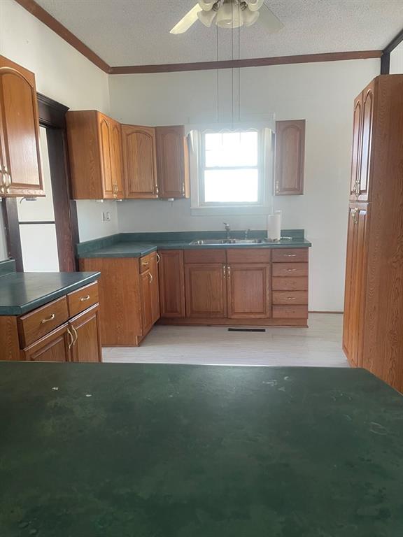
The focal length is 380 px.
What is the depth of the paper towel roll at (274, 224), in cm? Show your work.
Edges: (274, 211), (273, 241)
Real span ≈ 32.4 cm
Apparent span = sqrt((274 - 273)^2 + (241 - 211)^2) = 30 px
Depth = focal length * real span / apparent span = 380 * 32.4 / 30 = 410.4 cm
